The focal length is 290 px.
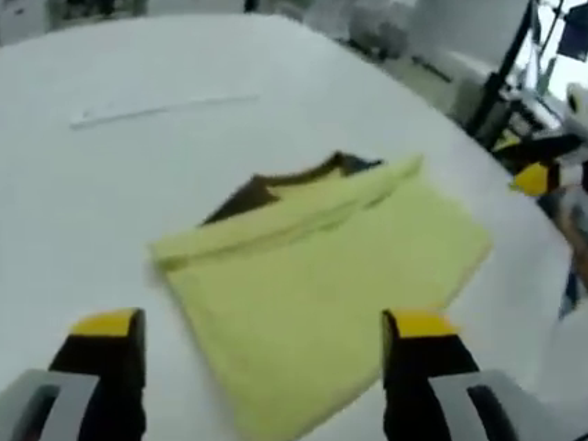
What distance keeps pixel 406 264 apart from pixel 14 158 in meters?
0.471

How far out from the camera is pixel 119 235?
22.6cm

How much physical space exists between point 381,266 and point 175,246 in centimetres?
18.7

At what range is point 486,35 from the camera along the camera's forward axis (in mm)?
2906

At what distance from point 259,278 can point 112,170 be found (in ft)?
0.639

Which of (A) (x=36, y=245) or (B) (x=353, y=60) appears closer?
(A) (x=36, y=245)

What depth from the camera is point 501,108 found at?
1.328 metres

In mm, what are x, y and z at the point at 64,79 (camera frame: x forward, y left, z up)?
(359, 407, 243)

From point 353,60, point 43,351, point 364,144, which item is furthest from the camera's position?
point 353,60

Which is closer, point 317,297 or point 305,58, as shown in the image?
point 317,297

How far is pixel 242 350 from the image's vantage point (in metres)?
0.192

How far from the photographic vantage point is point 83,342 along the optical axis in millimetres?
71

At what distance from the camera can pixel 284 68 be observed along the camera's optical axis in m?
0.547

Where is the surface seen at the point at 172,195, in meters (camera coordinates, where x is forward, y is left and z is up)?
(0.271, 0.119, 0.023)

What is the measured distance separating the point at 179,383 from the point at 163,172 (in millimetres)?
212

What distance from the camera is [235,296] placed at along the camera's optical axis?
21.6cm

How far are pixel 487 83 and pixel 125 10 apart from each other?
4.372 metres

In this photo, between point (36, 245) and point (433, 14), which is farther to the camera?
point (433, 14)

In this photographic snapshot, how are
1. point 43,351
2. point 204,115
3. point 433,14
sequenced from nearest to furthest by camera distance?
point 43,351, point 204,115, point 433,14

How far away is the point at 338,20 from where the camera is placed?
6.439ft

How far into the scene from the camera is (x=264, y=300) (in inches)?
8.66

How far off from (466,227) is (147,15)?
7.579 feet

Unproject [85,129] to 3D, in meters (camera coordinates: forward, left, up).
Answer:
(0.296, 0.268, 0.113)
